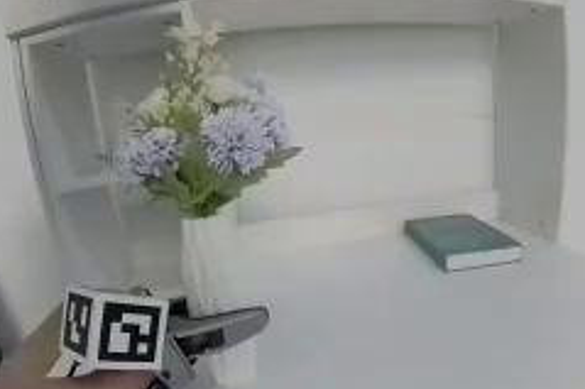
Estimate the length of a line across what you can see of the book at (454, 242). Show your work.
Real span ≈ 20.1 cm
Edge pixels: (418, 246), (513, 238)
Span in the image = √((513 - 418)² + (246 - 238)²) = 95 px
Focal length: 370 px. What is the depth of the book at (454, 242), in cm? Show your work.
Distance from the camera = focal length · real span / span in the image = 370 · 20.1 / 95 = 78.3 cm
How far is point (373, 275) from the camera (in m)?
0.702
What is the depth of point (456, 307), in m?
0.572
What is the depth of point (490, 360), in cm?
44.7
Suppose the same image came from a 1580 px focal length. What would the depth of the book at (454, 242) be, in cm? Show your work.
Distance from the camera = focal length · real span / span in the image = 1580 · 20.1 / 95 = 334.3 cm
